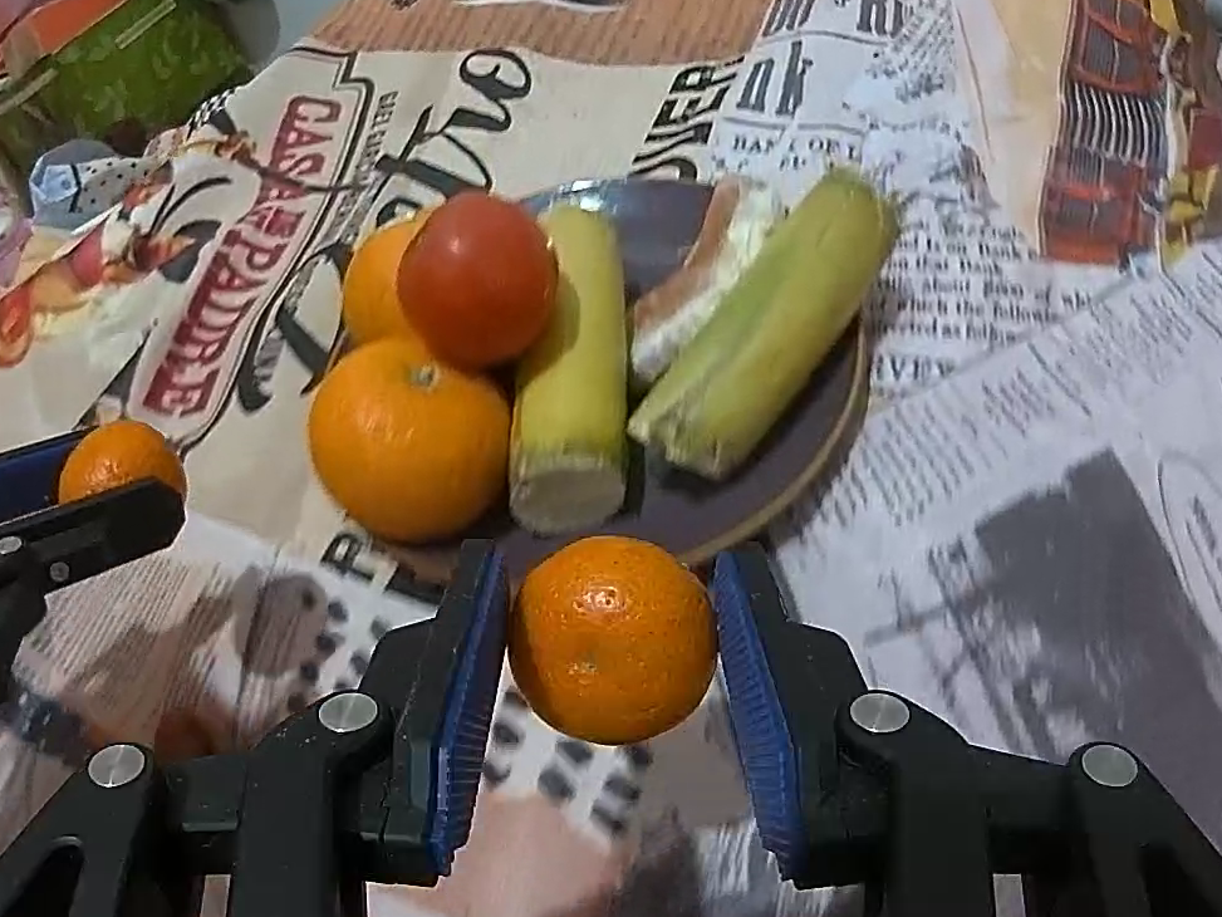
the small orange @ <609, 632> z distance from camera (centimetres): 10.6
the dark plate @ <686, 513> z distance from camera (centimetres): 22.5
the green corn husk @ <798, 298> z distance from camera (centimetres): 22.4
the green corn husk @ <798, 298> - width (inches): 1.4
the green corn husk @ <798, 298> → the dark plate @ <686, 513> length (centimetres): 7.1
